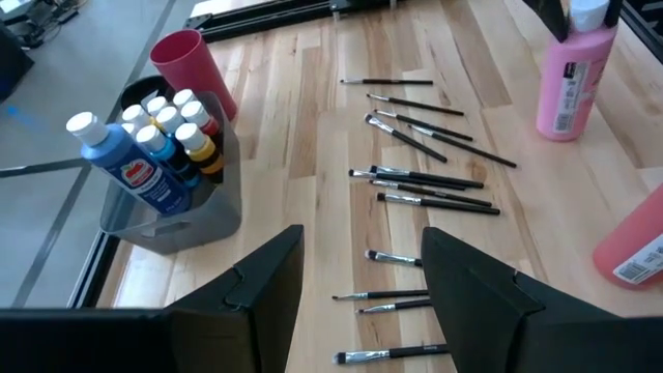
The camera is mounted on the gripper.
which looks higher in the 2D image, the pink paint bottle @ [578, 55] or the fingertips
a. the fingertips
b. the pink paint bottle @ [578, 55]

b

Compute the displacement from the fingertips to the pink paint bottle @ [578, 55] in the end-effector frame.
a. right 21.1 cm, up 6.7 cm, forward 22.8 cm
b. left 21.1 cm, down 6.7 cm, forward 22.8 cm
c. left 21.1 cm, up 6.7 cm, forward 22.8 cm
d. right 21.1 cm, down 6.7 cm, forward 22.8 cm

a

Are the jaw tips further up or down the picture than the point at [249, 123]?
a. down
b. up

a

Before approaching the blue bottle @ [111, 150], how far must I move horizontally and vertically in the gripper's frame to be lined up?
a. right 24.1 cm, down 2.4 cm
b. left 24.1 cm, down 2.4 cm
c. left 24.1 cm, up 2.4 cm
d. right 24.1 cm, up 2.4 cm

b

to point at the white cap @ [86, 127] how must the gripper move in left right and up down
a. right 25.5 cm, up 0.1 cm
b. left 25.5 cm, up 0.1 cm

b

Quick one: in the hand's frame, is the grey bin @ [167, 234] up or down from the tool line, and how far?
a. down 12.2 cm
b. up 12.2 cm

a

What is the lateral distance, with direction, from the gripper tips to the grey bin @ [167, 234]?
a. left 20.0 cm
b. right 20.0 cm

a

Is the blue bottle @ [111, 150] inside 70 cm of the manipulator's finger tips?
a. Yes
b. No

a

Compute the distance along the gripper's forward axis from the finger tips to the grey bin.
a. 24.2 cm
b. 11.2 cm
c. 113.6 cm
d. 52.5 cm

a

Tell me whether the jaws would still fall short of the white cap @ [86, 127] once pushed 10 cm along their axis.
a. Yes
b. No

a

